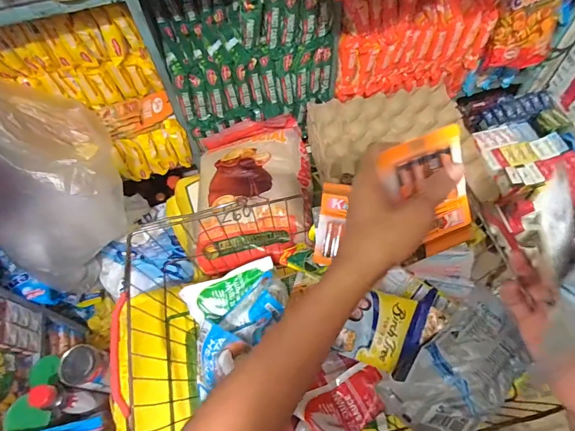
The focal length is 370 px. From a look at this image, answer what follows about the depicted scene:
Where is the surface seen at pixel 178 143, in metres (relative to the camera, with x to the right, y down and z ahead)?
(-0.240, -0.158, 0.831)

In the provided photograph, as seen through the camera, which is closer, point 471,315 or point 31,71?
point 471,315

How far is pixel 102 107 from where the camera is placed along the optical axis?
807 millimetres

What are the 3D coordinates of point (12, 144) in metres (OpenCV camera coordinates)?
(-0.441, -0.113, 0.601)

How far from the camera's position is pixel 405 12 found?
2.367ft

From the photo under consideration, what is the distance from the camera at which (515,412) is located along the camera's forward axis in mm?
374

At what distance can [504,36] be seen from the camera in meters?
0.776

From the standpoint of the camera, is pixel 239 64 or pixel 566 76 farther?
pixel 566 76

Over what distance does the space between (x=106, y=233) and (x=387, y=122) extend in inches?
23.91

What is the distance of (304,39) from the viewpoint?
709 millimetres

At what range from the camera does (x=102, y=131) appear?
0.720 meters

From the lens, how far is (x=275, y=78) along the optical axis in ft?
2.482

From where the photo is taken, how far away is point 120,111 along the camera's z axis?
2.635 feet

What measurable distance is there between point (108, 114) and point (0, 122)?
0.637 feet

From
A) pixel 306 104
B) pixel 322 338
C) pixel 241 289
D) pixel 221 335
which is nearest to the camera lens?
pixel 322 338

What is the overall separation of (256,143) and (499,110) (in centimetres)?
60.8

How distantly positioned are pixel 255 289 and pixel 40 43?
0.594 m

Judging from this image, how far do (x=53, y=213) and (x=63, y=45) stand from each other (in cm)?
31.2

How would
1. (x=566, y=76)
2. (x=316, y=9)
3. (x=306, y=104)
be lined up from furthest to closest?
(x=566, y=76) > (x=306, y=104) > (x=316, y=9)

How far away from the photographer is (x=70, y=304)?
1061 millimetres

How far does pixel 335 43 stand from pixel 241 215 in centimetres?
38.9

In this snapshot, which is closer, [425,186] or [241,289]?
[425,186]

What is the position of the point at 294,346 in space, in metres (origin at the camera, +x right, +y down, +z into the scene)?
(0.006, 0.107, 0.303)
